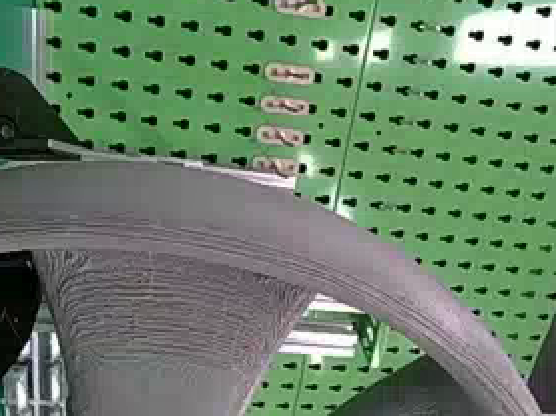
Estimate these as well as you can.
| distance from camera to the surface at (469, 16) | 68.4 cm. |
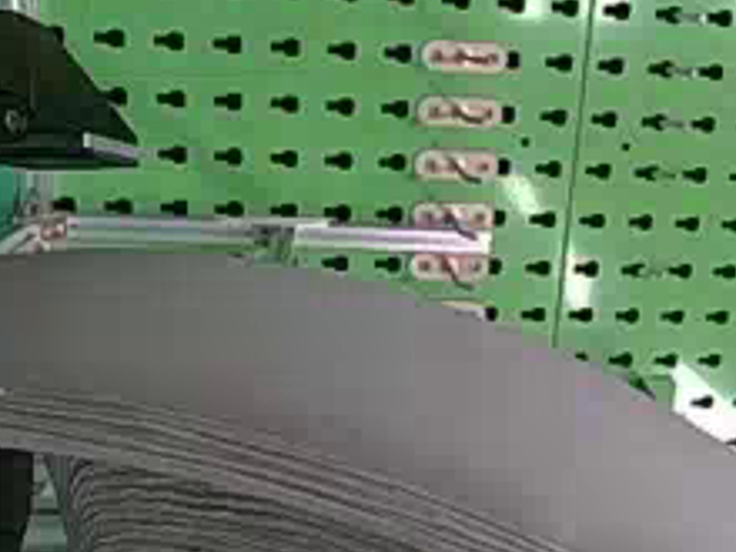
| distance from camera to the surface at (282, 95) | 64.5 cm. |
